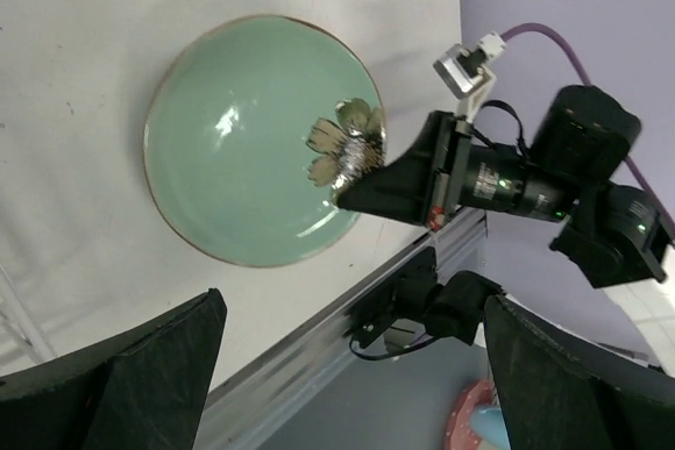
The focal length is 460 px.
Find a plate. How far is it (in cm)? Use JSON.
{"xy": [250, 141], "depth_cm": 37.9}
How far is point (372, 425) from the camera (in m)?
0.70
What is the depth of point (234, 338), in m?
0.47
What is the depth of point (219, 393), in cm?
46.6
